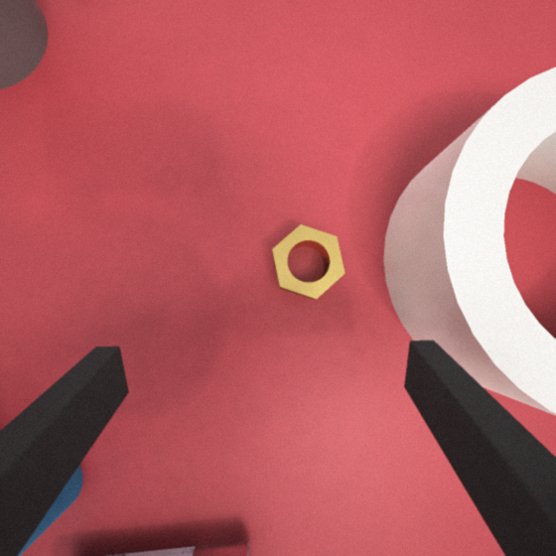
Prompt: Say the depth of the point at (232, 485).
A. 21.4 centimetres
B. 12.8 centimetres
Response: B.

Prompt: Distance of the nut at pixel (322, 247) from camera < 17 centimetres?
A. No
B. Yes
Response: B.

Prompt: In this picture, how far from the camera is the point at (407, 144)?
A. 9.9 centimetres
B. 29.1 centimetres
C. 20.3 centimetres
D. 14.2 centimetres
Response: D.

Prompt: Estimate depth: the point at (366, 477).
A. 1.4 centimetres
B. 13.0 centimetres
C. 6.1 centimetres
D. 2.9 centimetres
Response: B.

